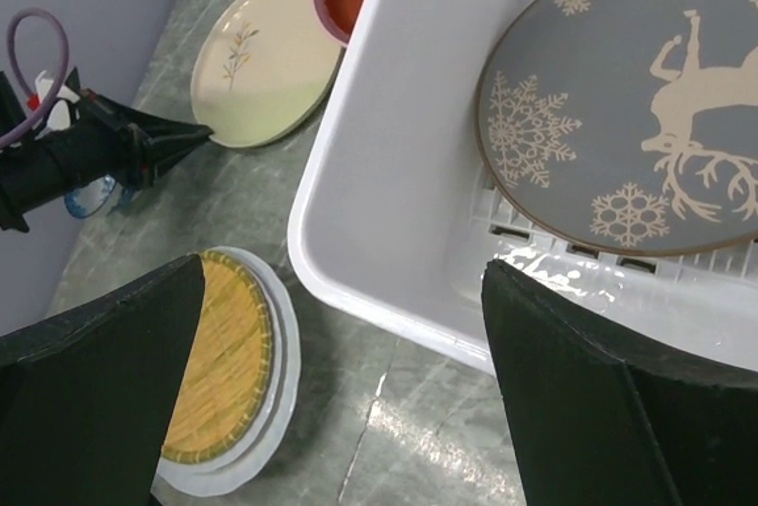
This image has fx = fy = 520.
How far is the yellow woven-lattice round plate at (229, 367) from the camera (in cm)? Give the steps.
Actual size ≈ 15.6 cm
Edges: (206, 461), (245, 268)
Size in pixels = sqrt((245 - 206)^2 + (461 - 268)^2) = 197 px
Depth = focal length * actual size / size in pixels = 520 * 15.6 / 197 = 41.2 cm
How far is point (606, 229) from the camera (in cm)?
28.9
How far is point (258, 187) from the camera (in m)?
0.534
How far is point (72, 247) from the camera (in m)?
0.729
